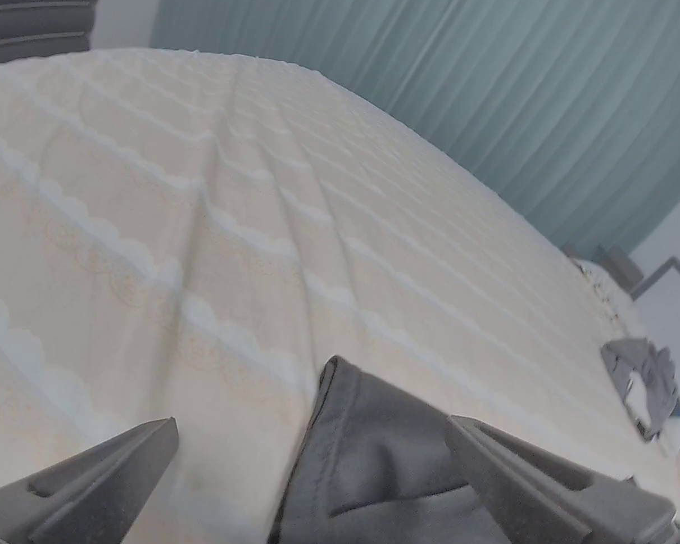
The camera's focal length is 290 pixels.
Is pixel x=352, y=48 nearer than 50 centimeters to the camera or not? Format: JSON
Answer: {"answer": false}
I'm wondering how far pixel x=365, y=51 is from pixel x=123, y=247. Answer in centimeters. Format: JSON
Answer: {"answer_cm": 162.2}
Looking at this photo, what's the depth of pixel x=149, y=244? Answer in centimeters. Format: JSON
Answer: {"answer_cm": 14.5}
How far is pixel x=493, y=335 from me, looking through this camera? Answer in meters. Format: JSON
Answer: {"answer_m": 0.294}
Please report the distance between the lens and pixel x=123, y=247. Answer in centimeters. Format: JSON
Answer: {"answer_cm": 13.6}
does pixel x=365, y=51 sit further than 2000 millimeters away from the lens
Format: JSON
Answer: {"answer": false}
